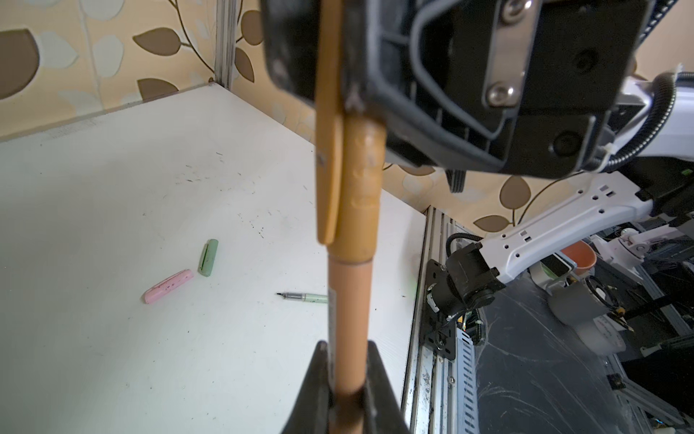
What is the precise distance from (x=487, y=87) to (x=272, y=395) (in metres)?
0.363

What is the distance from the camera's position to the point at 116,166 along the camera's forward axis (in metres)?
0.413

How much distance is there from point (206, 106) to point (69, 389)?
565 mm

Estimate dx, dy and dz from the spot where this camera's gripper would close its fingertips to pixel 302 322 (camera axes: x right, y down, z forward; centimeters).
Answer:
(-6.7, 10.2, 28.0)

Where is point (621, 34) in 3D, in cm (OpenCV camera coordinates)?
(8.2, -5.1, 7.2)

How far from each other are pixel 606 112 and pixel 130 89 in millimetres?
743

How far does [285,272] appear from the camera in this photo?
414mm

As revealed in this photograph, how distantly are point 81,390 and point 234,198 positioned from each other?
0.302 m

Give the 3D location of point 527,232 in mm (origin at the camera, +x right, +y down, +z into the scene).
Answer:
(282, 24, 377)

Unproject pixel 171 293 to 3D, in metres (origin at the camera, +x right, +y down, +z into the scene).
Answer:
(-0.237, 0.098, 0.328)

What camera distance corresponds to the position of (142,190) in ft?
1.325

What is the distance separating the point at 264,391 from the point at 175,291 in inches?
6.87

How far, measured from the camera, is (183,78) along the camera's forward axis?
62.6cm

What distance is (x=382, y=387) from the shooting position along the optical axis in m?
0.069

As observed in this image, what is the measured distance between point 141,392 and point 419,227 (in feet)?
1.920

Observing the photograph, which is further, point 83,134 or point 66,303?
point 83,134

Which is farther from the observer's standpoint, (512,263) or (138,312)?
(512,263)

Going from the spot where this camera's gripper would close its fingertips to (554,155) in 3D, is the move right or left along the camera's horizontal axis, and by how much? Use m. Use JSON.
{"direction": "right", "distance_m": 0.072}

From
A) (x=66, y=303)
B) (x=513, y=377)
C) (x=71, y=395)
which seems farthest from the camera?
(x=513, y=377)

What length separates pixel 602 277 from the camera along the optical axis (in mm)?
906

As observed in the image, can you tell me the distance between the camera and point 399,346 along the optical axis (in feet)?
1.353

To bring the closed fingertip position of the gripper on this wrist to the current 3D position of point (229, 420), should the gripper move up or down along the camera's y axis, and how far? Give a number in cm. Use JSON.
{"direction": "down", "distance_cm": 16.6}

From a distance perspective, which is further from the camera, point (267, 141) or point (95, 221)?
point (267, 141)

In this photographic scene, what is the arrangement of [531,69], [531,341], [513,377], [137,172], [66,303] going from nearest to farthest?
[531,69], [66,303], [137,172], [513,377], [531,341]

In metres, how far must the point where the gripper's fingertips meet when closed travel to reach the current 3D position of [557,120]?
0.109

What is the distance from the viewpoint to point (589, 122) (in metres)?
0.077

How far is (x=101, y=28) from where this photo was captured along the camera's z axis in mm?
431
